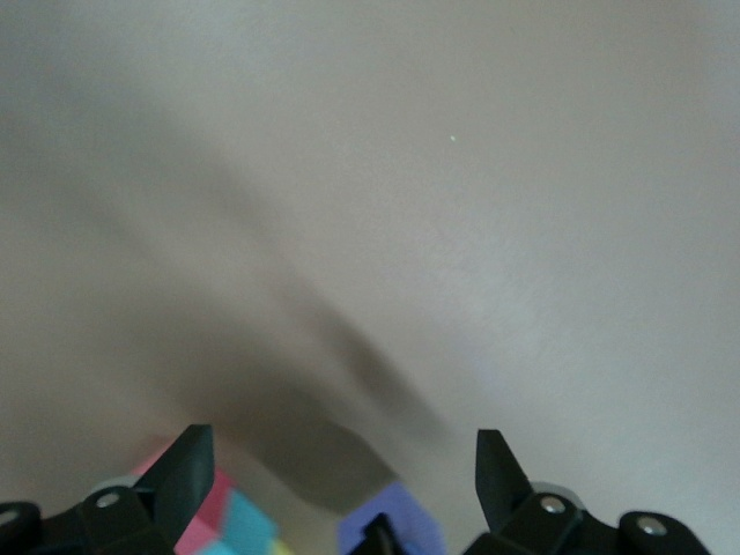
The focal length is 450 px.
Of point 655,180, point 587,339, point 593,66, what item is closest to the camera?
point 593,66

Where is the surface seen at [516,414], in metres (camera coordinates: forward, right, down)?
(0.402, 0.128, 0.119)

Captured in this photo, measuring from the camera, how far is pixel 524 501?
0.372ft

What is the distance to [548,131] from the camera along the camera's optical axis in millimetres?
342

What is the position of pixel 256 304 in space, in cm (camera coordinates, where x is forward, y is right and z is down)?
(34.8, -9.1, 1.7)

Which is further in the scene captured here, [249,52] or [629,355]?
[629,355]

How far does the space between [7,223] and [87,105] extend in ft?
0.332

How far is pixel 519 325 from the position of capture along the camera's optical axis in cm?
38.0

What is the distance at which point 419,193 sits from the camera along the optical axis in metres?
0.342

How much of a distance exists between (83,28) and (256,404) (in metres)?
0.291

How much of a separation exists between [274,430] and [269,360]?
2.53 inches

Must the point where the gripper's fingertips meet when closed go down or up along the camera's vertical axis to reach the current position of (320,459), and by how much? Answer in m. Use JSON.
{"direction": "down", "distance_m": 0.092}

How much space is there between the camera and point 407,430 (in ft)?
1.287

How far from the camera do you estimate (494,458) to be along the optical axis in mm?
129

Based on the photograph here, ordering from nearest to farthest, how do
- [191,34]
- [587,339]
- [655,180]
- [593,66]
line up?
[191,34] < [593,66] < [655,180] < [587,339]

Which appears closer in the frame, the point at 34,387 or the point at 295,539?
the point at 34,387

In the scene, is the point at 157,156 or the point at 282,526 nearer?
the point at 157,156

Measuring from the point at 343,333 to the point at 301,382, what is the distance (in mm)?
54

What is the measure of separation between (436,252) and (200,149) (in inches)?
7.47

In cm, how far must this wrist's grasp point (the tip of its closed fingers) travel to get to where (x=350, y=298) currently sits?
19.8

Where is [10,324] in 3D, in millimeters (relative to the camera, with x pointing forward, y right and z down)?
(328, -268, 31)

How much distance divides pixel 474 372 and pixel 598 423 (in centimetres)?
13.8

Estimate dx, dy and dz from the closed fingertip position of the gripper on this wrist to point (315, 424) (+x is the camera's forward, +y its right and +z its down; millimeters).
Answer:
(215, -39, 59)

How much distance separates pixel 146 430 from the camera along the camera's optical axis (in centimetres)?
36.2

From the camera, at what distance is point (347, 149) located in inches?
12.89

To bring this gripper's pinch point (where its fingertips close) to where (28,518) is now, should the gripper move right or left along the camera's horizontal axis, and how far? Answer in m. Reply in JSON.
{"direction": "left", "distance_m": 0.064}

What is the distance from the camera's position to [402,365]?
0.376 m
